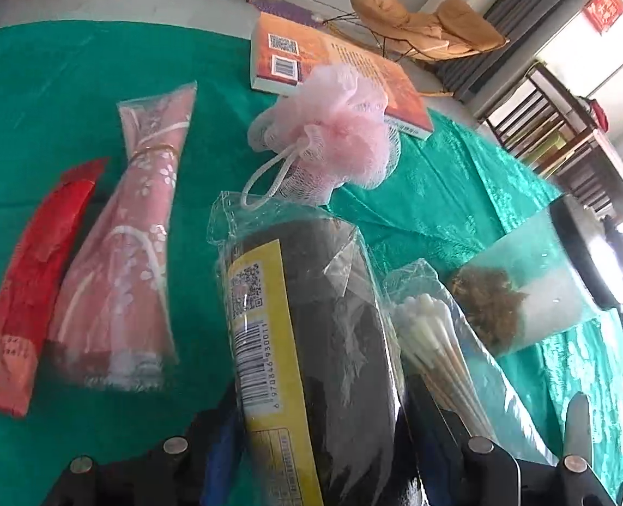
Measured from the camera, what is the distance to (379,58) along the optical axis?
0.388 metres

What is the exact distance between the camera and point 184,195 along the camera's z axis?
0.192 m

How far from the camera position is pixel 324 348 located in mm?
104

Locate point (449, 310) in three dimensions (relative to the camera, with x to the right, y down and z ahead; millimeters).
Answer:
(65, 26, 148)

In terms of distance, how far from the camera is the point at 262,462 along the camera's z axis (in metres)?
0.090

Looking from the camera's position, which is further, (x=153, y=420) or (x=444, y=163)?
(x=444, y=163)

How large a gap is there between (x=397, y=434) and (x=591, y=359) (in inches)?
16.55

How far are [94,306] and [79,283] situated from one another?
0.68 inches

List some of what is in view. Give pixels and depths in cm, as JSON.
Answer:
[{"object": "book", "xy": [389, 84], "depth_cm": 35.3}]

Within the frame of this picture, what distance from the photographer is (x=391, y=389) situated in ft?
0.323

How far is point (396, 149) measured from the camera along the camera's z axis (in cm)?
21.4

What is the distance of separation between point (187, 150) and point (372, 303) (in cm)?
16.7

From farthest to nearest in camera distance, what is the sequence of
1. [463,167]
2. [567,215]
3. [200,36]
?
[463,167] → [200,36] → [567,215]

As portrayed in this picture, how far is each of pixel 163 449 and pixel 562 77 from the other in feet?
8.810

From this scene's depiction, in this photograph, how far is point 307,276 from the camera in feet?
0.391

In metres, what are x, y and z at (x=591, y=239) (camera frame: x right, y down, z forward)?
(0.169, -0.014, 0.152)

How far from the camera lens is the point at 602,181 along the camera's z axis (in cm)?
205.9

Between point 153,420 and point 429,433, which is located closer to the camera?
point 429,433
